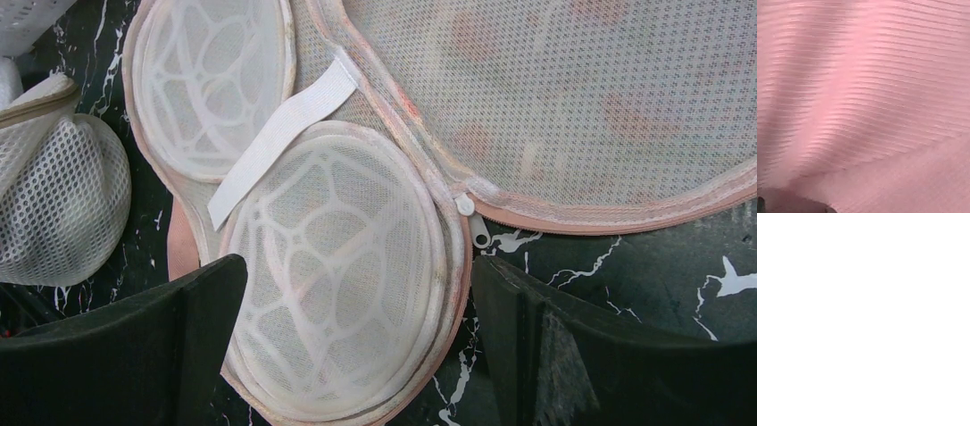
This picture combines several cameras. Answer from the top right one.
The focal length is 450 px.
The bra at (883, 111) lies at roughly 14.3 cm from the camera.
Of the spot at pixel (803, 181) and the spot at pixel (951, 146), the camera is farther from the spot at pixel (951, 146).
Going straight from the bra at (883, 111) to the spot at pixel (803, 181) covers 3.3 cm.
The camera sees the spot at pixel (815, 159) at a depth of 13.6 cm.
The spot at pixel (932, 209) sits 15.5 cm from the camera.
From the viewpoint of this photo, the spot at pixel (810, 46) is 12.9 cm away.
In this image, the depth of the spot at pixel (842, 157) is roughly 13.9 cm.
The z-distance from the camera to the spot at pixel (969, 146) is 15.9 cm.
